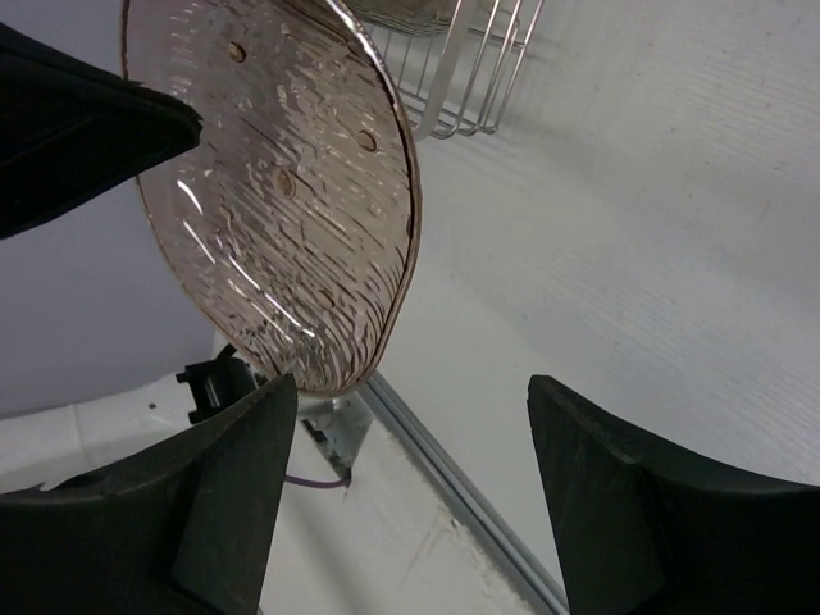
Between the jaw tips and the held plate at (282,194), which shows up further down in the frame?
The jaw tips.
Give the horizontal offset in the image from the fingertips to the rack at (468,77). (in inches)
1.9 inches right.
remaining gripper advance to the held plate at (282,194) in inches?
About 3.0 inches.
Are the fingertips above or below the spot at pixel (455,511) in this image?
Above.
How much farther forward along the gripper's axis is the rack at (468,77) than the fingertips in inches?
About 13.8 inches.
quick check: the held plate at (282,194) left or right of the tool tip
Left.
